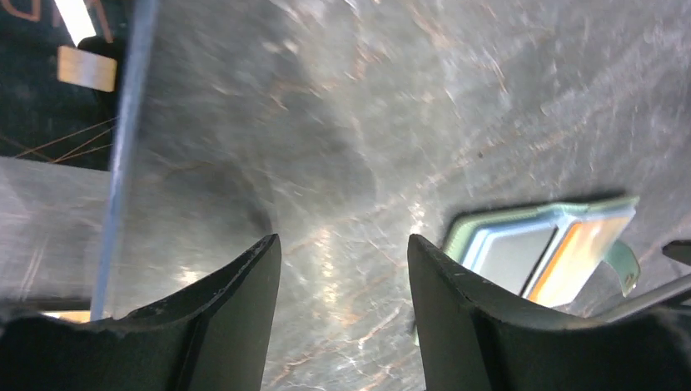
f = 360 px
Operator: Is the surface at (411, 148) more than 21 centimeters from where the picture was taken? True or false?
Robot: false
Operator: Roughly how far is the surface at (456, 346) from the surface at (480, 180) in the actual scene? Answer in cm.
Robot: about 11.8 centimeters
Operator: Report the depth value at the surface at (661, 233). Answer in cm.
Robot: about 31.0 centimeters
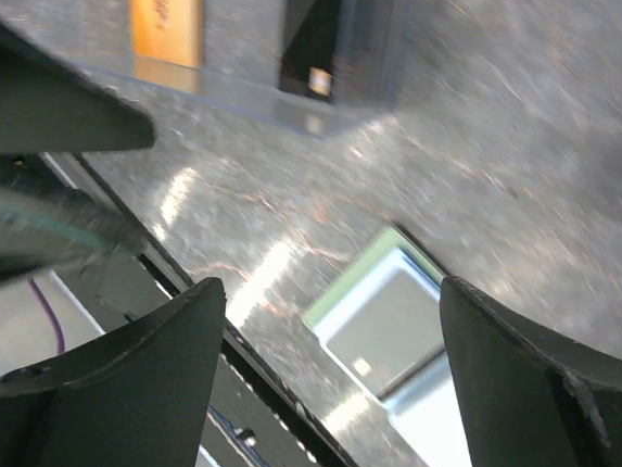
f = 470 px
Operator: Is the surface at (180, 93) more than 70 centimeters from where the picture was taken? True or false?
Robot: false
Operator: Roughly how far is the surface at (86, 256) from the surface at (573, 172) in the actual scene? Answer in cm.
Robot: about 20.1 centimeters
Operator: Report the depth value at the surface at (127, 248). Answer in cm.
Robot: about 15.0 centimeters
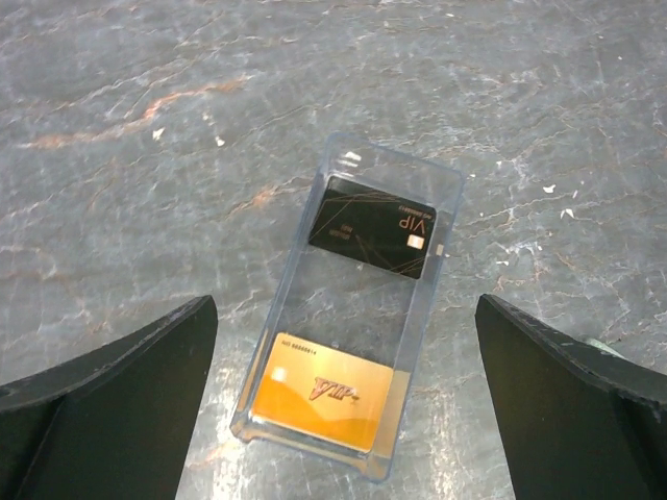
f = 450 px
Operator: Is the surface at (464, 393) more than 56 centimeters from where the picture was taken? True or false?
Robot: false
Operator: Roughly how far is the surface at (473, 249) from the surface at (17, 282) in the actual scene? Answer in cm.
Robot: about 33.1 centimeters
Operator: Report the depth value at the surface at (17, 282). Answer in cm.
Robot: about 32.2 centimeters
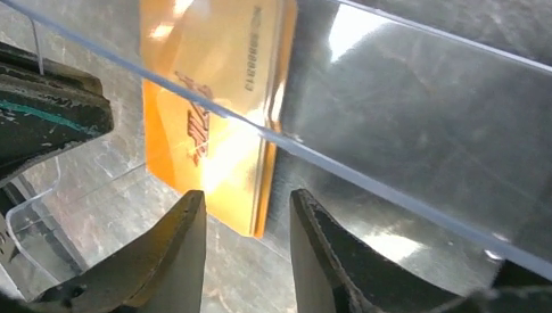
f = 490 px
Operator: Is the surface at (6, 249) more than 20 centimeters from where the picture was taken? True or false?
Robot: true
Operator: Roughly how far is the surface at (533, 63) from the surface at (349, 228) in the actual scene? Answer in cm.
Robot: about 7.3 centimeters
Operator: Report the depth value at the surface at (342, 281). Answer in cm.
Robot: about 8.1 centimeters
